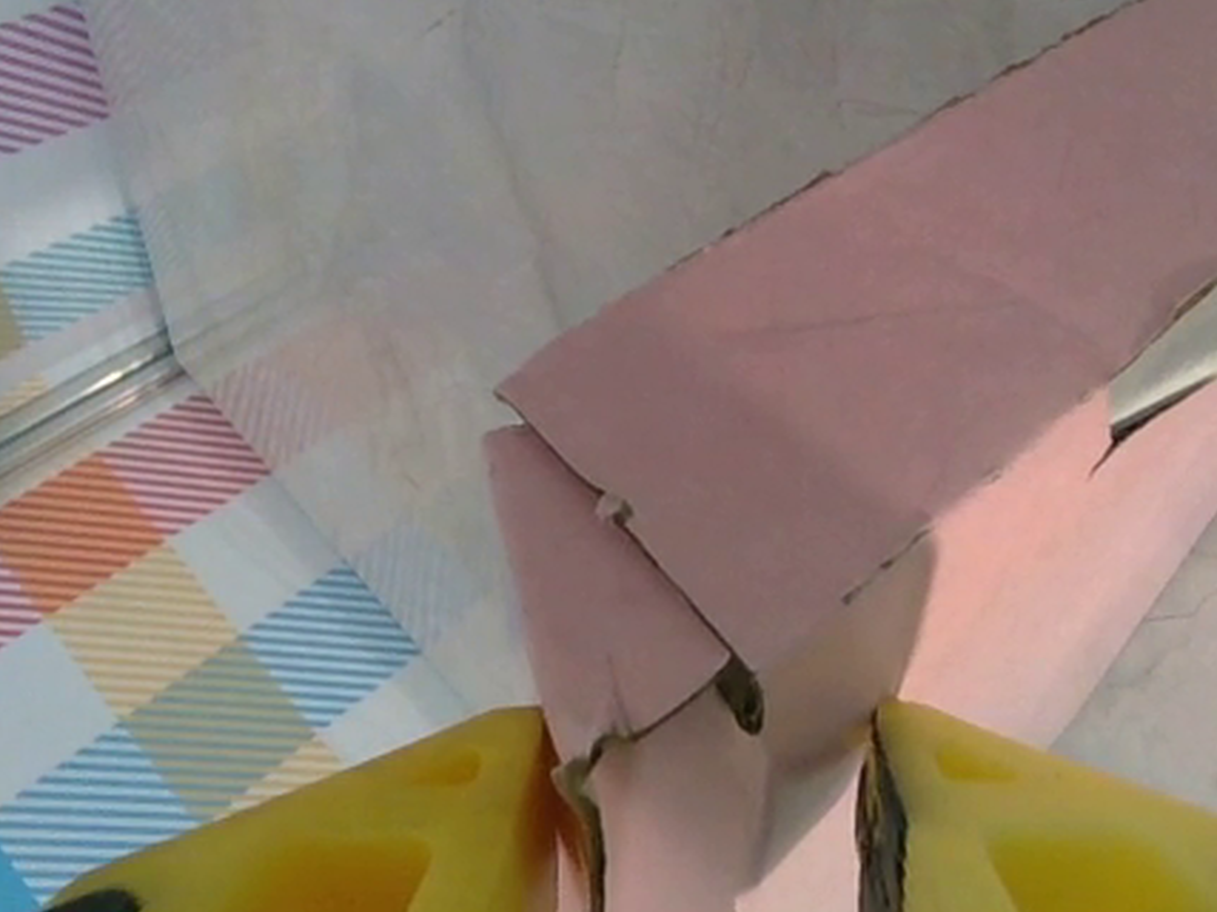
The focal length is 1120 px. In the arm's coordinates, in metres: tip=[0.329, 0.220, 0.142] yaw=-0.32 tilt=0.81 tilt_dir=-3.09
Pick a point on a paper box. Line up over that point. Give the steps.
Paper box: at (904, 446)
Spot straight below the gripper: (708, 765)
Error right in the picture ≈ 0.001 m
Error up in the picture ≈ 0.022 m
Picture right, in the arm's axes = (cos(yaw), sin(yaw)) = (cos(-0.32), sin(-0.32)) = (0.949, -0.315)
Picture up, in the arm's axes = (-sin(yaw), cos(yaw)) = (0.315, 0.949)
Move = error right × picture right + error up × picture up = 0.001 × (0.949, -0.315) + 0.022 × (0.315, 0.949) = (0.008, 0.021) m
Goal = tip + move = (0.329, 0.220) + (0.008, 0.021) = (0.337, 0.241) m
Distance to move = √(0.008² + 0.021²) = 0.022 m
Lined up before moving (within 0.02 m)? 0.022 ≥ 0.02, so no
